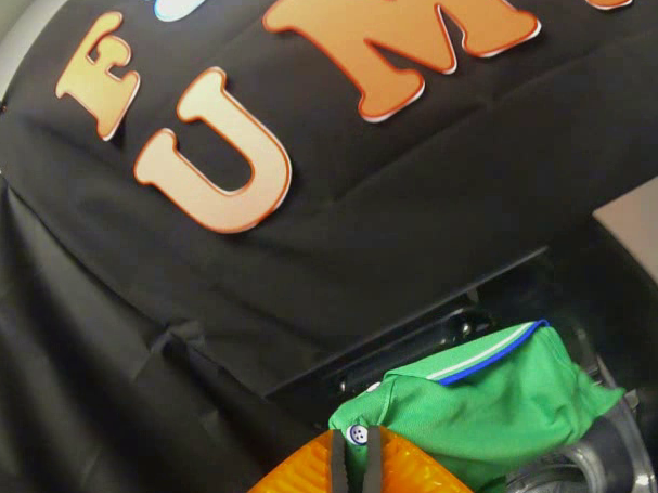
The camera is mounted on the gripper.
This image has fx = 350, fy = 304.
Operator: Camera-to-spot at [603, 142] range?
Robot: Approx. 483mm
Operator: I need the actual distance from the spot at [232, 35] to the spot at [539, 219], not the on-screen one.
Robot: Approx. 727mm
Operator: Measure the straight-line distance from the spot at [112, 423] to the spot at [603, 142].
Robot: Approx. 1289mm
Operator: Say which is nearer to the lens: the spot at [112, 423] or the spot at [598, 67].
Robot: The spot at [598, 67]
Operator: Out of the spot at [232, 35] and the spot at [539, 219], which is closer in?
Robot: The spot at [232, 35]
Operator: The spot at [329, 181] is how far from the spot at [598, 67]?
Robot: Approx. 603mm
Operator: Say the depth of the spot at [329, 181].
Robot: Approx. 661mm
